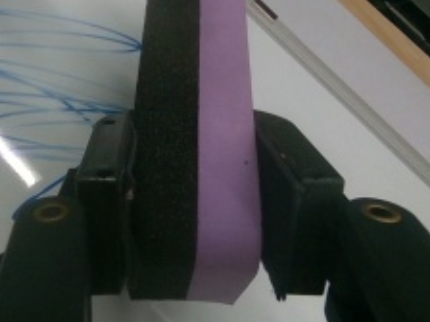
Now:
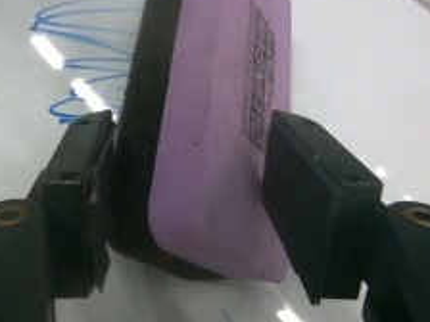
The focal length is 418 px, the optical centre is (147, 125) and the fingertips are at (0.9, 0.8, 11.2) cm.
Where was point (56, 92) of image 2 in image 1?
out of view
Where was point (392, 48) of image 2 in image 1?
[274, 96]
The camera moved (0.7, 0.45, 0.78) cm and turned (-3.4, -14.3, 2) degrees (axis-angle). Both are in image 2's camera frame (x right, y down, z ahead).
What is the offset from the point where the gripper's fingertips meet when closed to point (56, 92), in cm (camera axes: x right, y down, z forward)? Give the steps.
Match in image 1: out of view, so can't triangulate
Depth by eye: about 14.9 cm
Right of the camera = (x - centre x) * depth / focal length = (56 - 147) * 14.9 / 418 = -3.2 cm
Down from the camera = (y - centre y) * depth / focal length = (92 - 125) * 14.9 / 418 = -1.2 cm
Offset = (right, down, depth) - fingertips = (-3.2, -1.2, 14.9) - (0.9, 0.8, 11.2) = (-4.1, -2.0, 3.7) cm
Between the fingers? no
